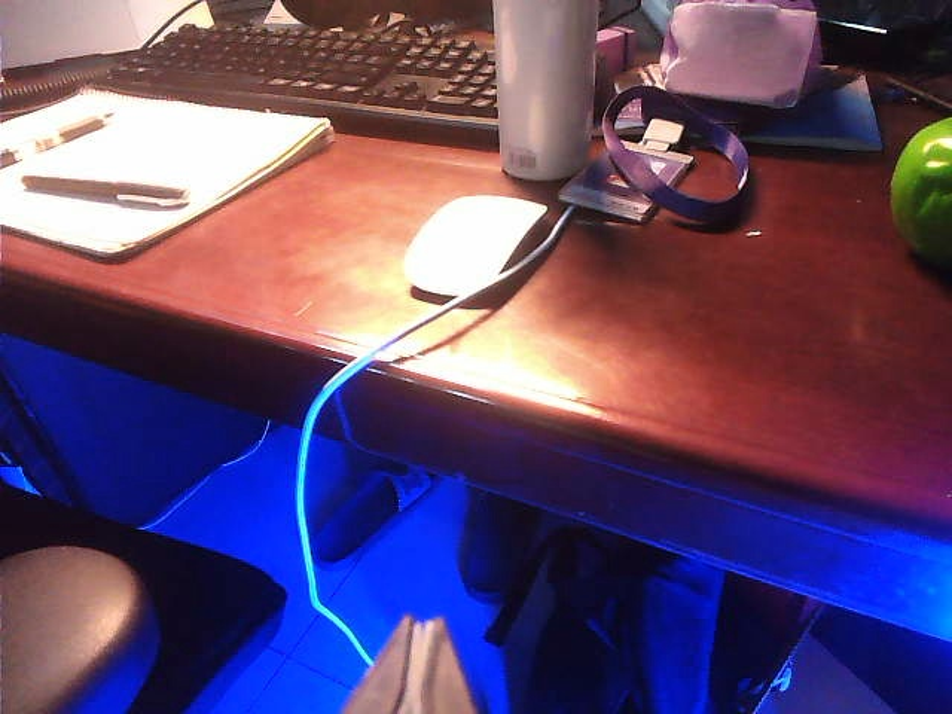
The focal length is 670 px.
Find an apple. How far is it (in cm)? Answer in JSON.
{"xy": [920, 186], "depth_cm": 33.6}
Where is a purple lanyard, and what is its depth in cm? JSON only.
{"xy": [632, 164], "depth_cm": 44.9}
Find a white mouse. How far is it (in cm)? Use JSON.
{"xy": [467, 241], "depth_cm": 38.2}
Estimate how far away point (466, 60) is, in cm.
59.3
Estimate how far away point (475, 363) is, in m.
0.315
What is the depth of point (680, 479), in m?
0.270
